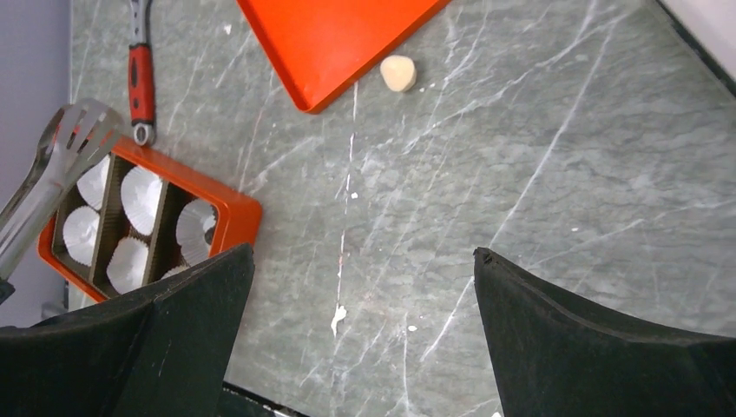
Going straight from the grey marbled table near (565, 174) to the flat orange lid near (338, 39) covers 25.2 centimetres.
Looking at the flat orange lid near (338, 39) and the grey marbled table near (565, 174), the one further back is the flat orange lid.
Between point (371, 92) and point (170, 53), the more distant from the lens is point (170, 53).
